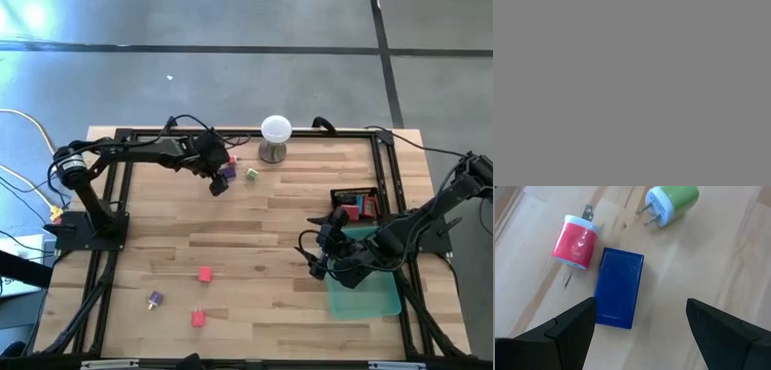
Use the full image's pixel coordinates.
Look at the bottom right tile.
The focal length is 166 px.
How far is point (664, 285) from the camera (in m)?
0.149
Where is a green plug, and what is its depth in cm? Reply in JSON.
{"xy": [673, 201], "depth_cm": 13.0}
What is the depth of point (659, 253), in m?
0.153
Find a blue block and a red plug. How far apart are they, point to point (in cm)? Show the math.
Blue block: at (618, 287), depth ~ 13.1 cm
Red plug: at (575, 243), depth ~ 12.2 cm
Difference across the image ~ 4.5 cm
Depth difference = 13.1 - 12.2 = 0.9 cm
Total distance = sqrt(difference across the image**2 + depth difference**2) = sqrt(4.5**2 + 0.9**2) = 4.6 cm
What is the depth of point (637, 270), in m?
0.133
